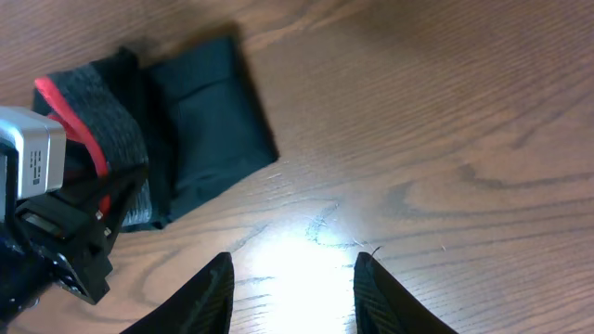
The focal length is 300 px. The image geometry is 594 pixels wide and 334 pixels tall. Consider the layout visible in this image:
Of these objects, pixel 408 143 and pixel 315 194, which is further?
pixel 315 194

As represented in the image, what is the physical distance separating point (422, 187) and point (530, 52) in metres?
0.158

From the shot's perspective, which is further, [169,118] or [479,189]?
[169,118]

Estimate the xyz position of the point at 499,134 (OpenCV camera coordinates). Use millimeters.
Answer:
(198, -30, 287)

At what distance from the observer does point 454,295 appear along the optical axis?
12.11 inches

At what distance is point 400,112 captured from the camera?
0.302 m

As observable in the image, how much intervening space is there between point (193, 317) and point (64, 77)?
0.303m

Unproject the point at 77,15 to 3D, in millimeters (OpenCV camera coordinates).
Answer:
(-259, -180, 357)

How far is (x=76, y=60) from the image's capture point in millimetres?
363

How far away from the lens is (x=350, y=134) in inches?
12.31

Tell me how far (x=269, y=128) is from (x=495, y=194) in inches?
9.30

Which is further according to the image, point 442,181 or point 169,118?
point 169,118

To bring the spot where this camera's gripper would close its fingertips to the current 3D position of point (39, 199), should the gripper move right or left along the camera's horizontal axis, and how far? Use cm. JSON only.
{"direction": "left", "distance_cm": 16.6}

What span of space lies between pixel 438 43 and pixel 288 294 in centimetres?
30.7

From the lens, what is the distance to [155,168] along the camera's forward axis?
29.8 centimetres

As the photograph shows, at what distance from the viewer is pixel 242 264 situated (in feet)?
1.137

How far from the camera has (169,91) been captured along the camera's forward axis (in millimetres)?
326

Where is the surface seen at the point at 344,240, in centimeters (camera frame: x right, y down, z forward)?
(5.4, 8.1, 32.3)

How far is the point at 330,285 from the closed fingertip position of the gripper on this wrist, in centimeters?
25.8

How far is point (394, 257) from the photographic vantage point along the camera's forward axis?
1.034 ft

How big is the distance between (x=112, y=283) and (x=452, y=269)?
403 millimetres

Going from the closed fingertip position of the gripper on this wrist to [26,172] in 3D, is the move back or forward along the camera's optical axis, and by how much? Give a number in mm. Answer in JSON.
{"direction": "forward", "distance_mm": 71}

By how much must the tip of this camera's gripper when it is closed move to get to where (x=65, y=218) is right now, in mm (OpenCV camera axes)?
(-146, -1, 95)

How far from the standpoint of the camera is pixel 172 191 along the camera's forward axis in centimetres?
32.9

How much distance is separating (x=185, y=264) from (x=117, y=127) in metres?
0.180
